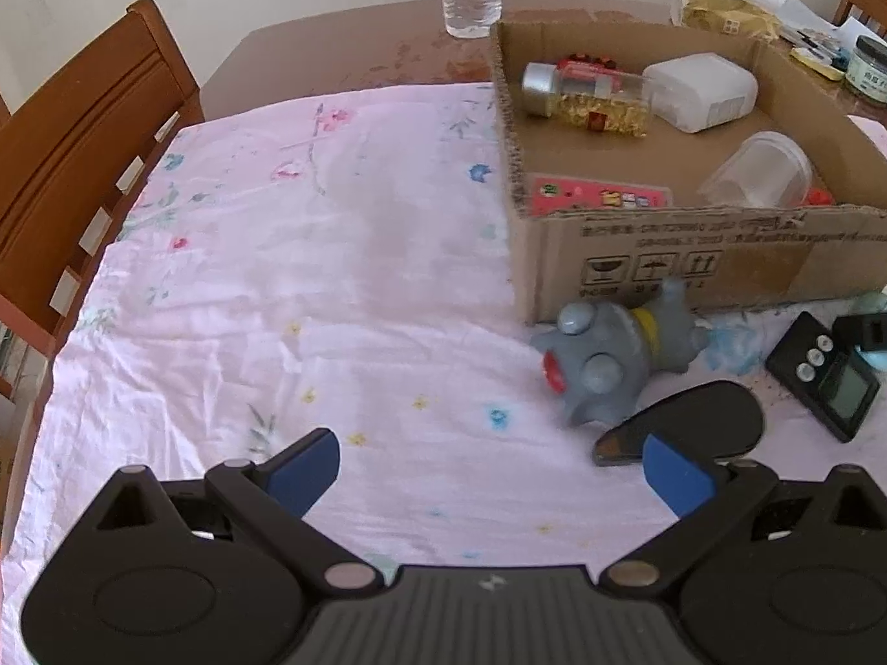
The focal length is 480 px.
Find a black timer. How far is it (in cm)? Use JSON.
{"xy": [825, 377], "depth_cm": 21.3}
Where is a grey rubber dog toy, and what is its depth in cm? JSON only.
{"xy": [602, 350], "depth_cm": 19.4}
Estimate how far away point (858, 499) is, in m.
0.070
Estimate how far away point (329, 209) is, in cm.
29.1
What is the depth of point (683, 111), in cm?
31.3
